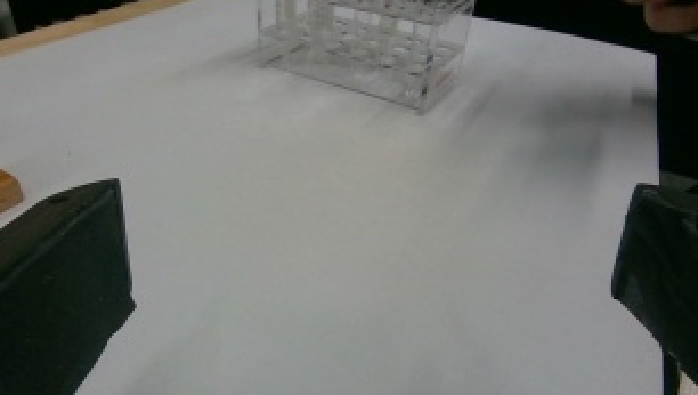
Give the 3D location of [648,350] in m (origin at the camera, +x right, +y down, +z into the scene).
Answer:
(0.122, 0.062, 0.210)

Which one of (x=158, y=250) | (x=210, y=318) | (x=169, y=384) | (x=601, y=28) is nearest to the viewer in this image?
(x=169, y=384)

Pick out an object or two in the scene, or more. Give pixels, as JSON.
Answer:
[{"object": "clear rack", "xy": [366, 49]}]

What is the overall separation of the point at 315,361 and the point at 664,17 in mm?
322

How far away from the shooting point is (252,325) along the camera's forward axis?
20.1 centimetres

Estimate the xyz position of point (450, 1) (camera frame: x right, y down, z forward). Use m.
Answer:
(0.080, -0.155, 0.389)

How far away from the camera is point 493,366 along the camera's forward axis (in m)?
0.197

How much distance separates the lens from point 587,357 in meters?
0.204

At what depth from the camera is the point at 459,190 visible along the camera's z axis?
0.294 metres

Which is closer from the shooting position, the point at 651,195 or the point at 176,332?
the point at 651,195

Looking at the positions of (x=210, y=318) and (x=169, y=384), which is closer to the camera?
(x=169, y=384)

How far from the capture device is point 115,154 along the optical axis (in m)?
0.293

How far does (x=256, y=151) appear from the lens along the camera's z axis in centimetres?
31.0

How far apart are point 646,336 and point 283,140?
222 mm

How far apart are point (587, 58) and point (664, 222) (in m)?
0.495

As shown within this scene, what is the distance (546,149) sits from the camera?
0.344 metres

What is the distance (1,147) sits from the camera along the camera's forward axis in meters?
0.288

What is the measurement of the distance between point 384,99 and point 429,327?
22.0 centimetres
